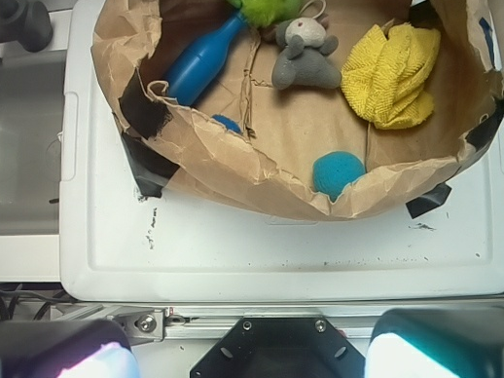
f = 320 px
(1) Scanning the photo from its left edge to its right, does the centre come after or before the teal ball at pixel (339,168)?
Solution: before
(2) To push the teal ball aside, should the gripper travel along the left or right part of the frame?
Solution: right
